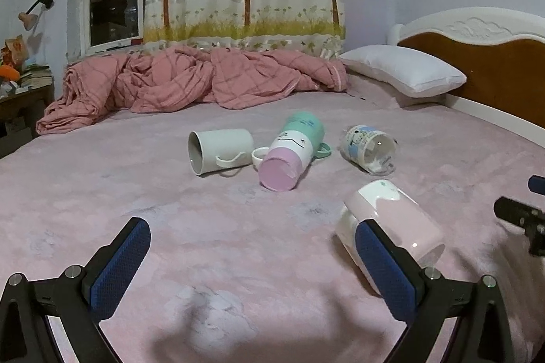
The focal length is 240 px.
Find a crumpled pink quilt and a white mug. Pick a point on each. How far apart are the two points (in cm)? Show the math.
Crumpled pink quilt: pixel (189, 83), depth ≈ 102.9 cm
White mug: pixel (219, 150), depth ≈ 43.0 cm
Difference across the image ≈ 36.5 cm
Depth difference = 102.9 - 43.0 = 59.9 cm
Straight-line distance = √(difference across the image² + depth difference²) = √(36.5² + 59.9²) = 70.1 cm
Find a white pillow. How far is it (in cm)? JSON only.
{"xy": [403, 69], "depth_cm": 84.0}
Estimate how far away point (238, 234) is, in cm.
28.4
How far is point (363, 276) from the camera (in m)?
0.20
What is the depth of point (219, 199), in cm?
36.4
